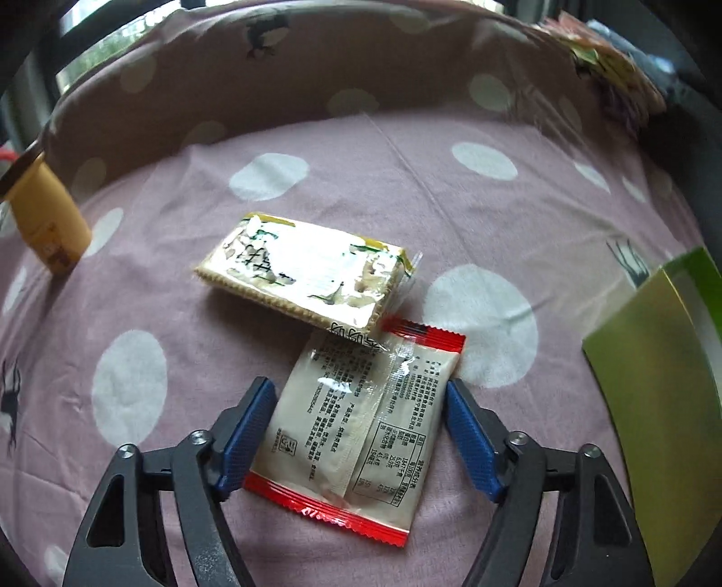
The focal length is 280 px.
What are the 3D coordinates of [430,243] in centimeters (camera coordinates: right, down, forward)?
(4.2, -3.9, 15.8)

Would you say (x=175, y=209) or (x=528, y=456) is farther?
(x=175, y=209)

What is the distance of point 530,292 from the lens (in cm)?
14.1

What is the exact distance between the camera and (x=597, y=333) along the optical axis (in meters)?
0.108

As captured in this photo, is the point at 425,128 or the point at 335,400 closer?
the point at 335,400

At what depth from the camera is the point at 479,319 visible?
132mm

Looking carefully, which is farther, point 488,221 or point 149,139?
point 149,139

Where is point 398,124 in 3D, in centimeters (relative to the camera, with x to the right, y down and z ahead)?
(4.2, -20.0, 25.3)

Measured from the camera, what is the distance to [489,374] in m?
0.117

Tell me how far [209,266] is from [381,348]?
9.5 centimetres

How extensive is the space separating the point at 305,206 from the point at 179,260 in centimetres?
9.2

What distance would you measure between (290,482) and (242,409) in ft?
0.114

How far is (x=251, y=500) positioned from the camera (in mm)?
88

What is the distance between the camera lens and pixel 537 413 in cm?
10.5

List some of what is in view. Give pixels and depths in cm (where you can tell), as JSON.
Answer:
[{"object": "clear-wrapped cracker packet", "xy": [307, 276]}, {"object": "dotted pink cloth", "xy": [451, 190], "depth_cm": 18.8}, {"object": "green box", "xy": [654, 384]}]

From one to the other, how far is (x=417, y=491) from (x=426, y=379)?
0.046 m

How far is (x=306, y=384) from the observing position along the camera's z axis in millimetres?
109

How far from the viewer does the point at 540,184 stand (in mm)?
204
